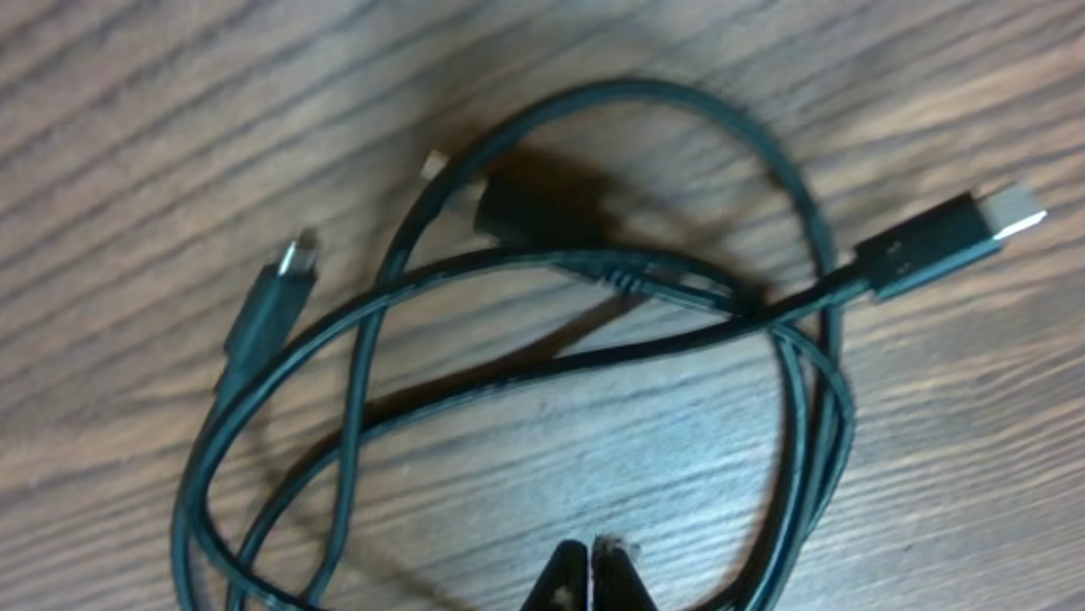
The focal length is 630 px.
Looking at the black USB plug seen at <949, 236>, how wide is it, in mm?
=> I'd put it at 11 mm.
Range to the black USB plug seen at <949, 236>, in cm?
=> The depth is 11.0 cm.
